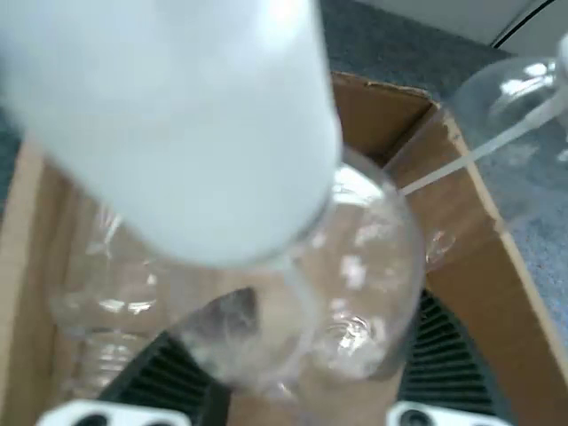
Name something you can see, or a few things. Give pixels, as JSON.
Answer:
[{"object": "clear round plastic bottle", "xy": [373, 257]}]

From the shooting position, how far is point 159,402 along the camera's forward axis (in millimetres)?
80
